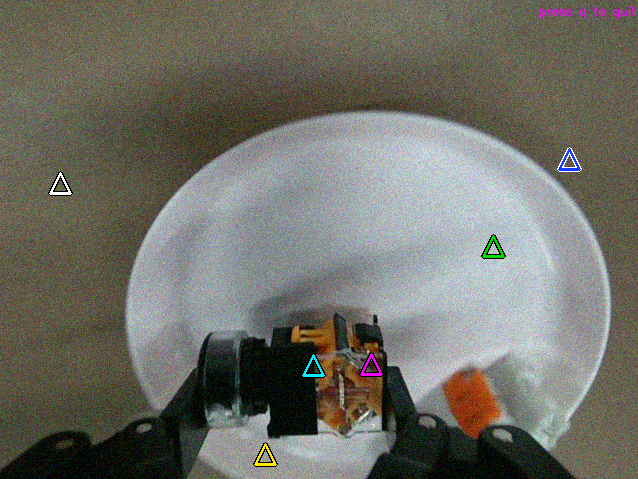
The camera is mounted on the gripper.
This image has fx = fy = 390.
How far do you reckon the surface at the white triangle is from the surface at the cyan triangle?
11.8 cm
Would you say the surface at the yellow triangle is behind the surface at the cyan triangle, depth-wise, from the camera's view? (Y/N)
Y
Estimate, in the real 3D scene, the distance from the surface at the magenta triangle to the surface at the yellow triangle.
9.6 cm
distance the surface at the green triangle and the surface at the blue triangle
4.1 cm
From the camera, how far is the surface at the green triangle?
15.0 cm
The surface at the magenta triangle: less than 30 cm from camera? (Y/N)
Y
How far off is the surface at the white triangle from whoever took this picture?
14.7 cm
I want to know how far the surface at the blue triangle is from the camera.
13.8 cm
